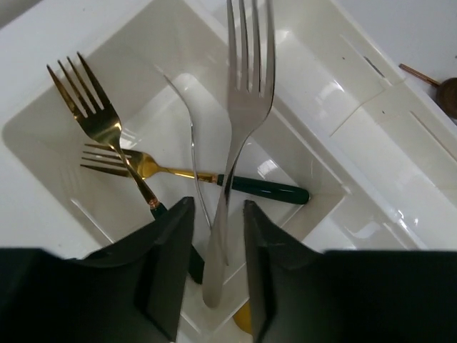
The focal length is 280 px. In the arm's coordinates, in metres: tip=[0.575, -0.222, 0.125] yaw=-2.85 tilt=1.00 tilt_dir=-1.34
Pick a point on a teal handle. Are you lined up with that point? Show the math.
Teal handle: at (293, 194)
Where the gripper would land, going straight down: (212, 205)
Offset right in the image ~ 0.069 m
Offset up in the image ~ 0.010 m
Image right, in the arm's axes = (cos(yaw), sin(yaw)) = (cos(-2.85), sin(-2.85)) = (-0.958, -0.287)
Image up, in the arm's axes = (-sin(yaw), cos(yaw)) = (0.287, -0.958)
Move = offset right * image right + offset up * image up = 0.069 * (-0.958, -0.287) + 0.010 * (0.287, -0.958) = (-0.063, -0.029) m
Goal = tip + move = (0.575, -0.222) + (-0.063, -0.029) = (0.512, -0.251) m
Distance to move = sqrt((-0.063)**2 + (-0.029)**2) = 0.069 m
Lined up (within 0.02 m)? 0.069 >= 0.02, so no
